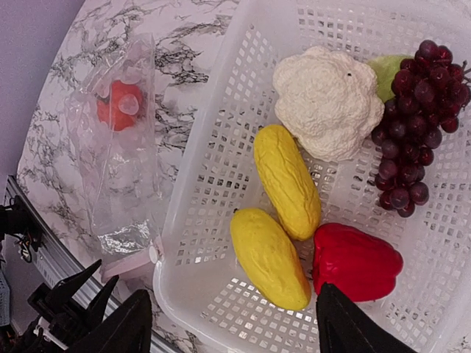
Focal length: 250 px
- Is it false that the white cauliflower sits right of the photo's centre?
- No.
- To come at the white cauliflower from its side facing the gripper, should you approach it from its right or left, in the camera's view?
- Left.
